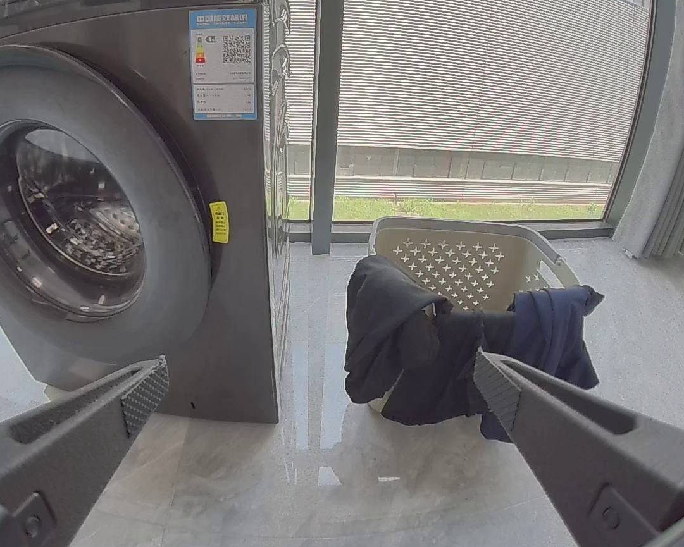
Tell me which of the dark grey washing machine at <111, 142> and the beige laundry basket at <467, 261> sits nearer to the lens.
The dark grey washing machine, by the look of it.
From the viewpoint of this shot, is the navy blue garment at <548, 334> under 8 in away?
Nope.
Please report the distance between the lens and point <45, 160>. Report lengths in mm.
It's roughly 351 mm from the lens.
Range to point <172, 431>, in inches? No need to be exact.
Its depth is about 24 in.
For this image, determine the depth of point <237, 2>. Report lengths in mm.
About 226 mm.
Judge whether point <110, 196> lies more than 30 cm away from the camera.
Yep.
